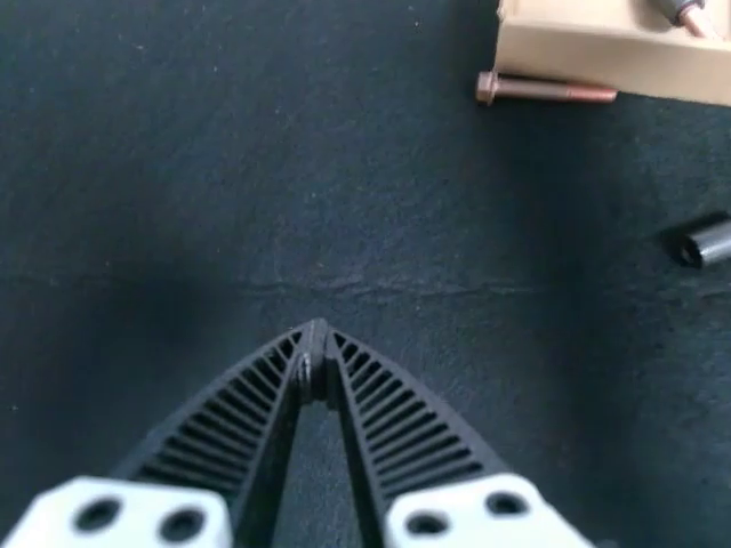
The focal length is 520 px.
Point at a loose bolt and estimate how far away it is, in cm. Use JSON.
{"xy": [546, 88], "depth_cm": 28.3}
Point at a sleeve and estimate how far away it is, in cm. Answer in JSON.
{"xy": [701, 242], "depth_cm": 25.1}
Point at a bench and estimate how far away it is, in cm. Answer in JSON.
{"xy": [230, 171], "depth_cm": 28.6}
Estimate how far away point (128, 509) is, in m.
0.069
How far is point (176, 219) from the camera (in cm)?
27.8
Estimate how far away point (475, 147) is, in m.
0.284
